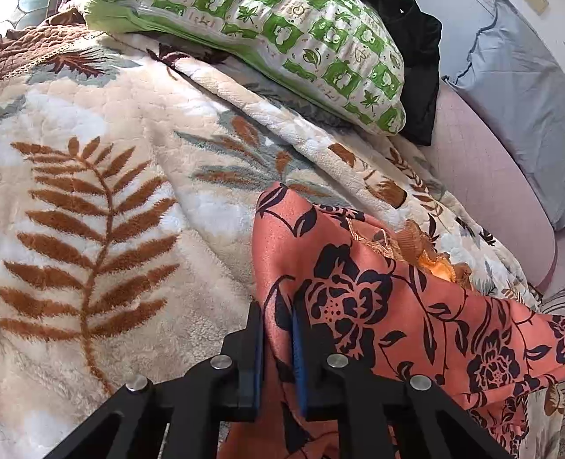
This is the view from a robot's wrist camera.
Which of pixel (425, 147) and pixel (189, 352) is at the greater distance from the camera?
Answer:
Pixel (425, 147)
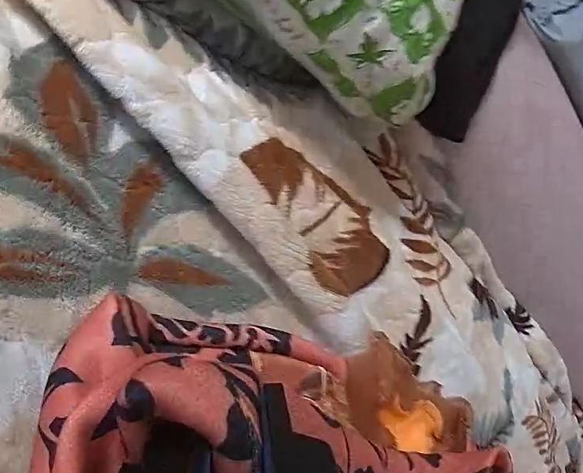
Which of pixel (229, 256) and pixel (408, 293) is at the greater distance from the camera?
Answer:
Pixel (408, 293)
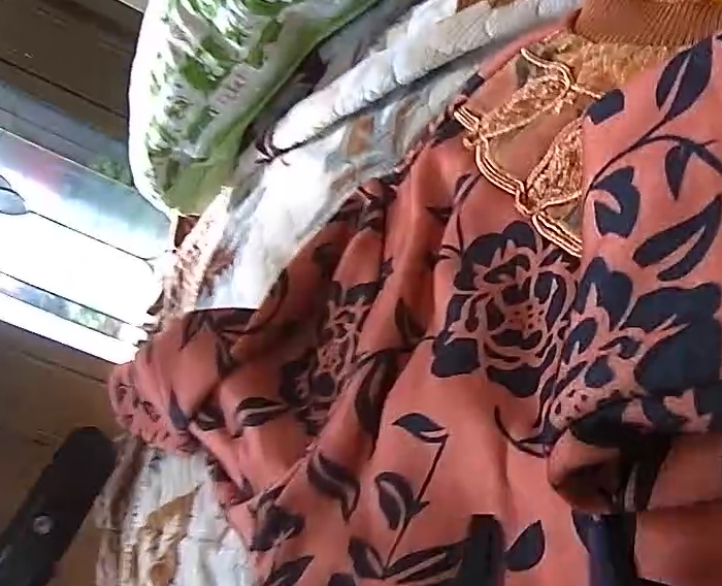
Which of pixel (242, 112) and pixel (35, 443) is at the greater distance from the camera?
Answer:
Pixel (35, 443)
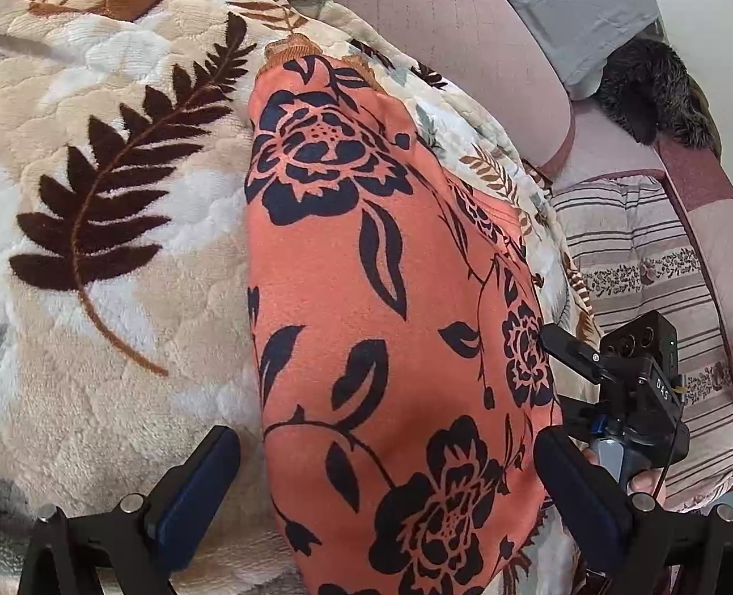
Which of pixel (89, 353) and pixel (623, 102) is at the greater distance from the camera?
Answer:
Pixel (623, 102)
